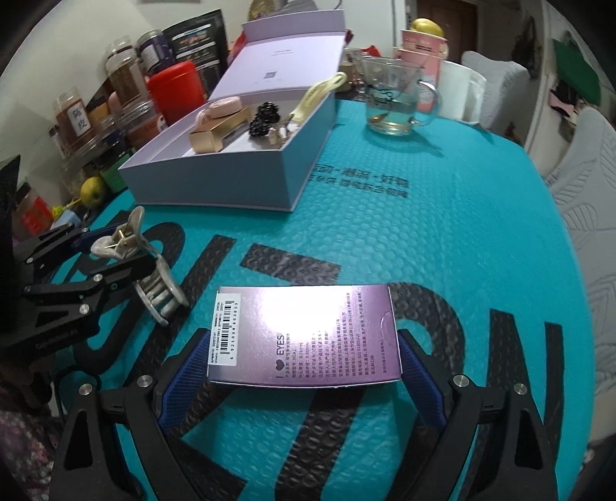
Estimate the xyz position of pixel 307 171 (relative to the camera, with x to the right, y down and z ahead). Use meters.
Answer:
(0.004, -0.089, 0.221)

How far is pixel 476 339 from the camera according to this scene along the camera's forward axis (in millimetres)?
116

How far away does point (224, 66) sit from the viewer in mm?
357

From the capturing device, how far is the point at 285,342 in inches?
4.03

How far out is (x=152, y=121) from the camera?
28.3 centimetres

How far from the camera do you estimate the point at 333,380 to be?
0.092 metres

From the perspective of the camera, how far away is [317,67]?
11.23 inches

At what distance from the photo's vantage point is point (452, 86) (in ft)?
0.864

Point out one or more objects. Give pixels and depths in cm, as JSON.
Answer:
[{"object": "flat purple carton", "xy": [304, 332], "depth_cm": 10.5}, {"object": "lavender box", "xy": [216, 185], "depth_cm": 19.4}]

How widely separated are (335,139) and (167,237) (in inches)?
9.23

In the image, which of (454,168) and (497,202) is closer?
(497,202)

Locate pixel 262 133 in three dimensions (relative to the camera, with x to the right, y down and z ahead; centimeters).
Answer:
(-5.5, -17.3, 28.0)

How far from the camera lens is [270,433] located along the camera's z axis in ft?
0.333

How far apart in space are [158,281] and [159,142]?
0.240m

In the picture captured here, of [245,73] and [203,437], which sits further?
[245,73]

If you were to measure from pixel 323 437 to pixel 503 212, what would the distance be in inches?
9.98

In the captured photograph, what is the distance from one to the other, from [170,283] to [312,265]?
0.319 feet

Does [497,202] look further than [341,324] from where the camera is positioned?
Yes
